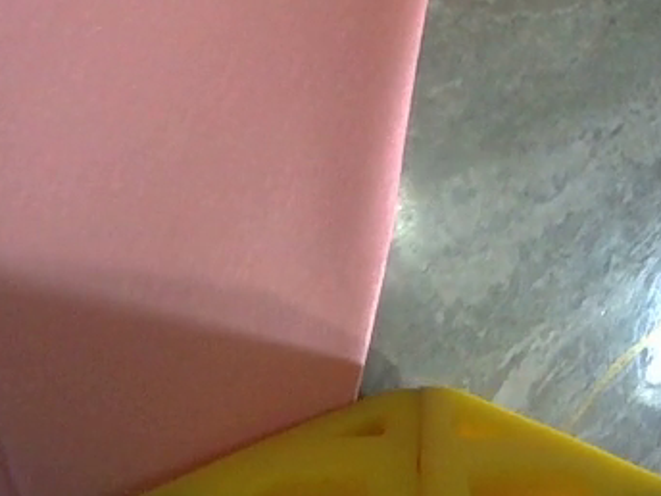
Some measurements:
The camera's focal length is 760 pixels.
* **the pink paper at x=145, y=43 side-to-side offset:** left: 0.02 m
